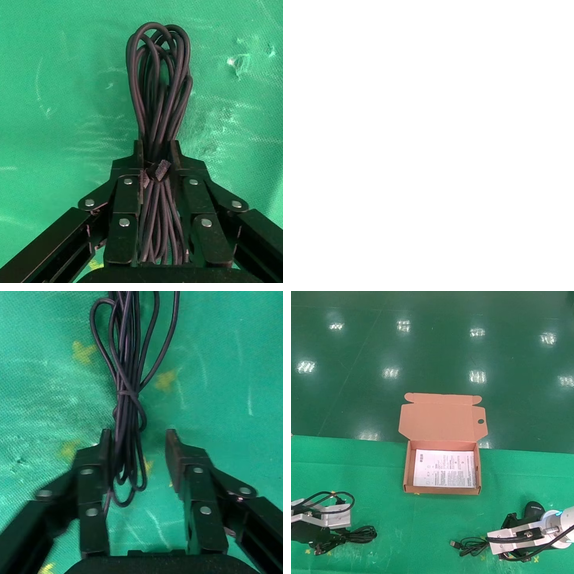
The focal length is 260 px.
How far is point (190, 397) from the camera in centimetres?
17.7

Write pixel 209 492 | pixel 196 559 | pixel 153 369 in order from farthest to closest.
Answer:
pixel 153 369
pixel 209 492
pixel 196 559

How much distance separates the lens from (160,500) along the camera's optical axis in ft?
0.621

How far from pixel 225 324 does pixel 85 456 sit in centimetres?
12.5

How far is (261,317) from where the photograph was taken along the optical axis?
7.10 inches

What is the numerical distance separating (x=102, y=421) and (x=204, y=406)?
7.2 centimetres

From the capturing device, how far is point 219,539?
8.8cm

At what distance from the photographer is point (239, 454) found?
20.1cm

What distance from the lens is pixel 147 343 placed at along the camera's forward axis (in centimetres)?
15.3

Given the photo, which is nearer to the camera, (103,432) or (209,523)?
(209,523)

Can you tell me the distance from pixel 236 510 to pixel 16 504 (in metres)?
0.128

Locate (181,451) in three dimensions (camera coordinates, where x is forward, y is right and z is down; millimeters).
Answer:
(142, 21, 10)

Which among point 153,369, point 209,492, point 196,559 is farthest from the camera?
point 153,369

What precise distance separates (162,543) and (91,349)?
15.0cm

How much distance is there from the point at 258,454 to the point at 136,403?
4.39 inches

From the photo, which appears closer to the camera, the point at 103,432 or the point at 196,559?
the point at 196,559

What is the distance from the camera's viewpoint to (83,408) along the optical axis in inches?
6.13

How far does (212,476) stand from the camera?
126 millimetres

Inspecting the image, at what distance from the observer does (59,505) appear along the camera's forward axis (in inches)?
4.21

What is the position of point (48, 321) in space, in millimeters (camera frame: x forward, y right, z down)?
(139, -52, -61)

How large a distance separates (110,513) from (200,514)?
96 mm

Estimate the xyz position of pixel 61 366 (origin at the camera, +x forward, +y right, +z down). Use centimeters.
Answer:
(14.6, -4.6, -3.8)
